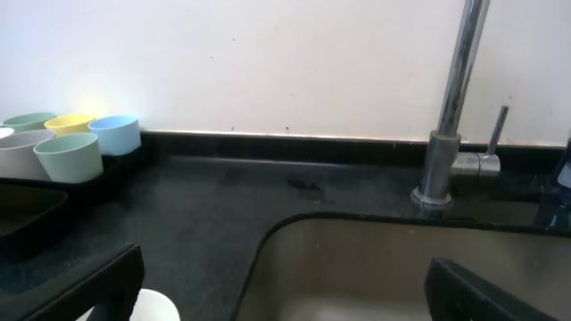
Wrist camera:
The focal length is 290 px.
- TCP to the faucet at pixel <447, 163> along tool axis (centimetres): 26
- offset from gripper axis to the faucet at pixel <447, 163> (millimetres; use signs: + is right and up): (202, -101)
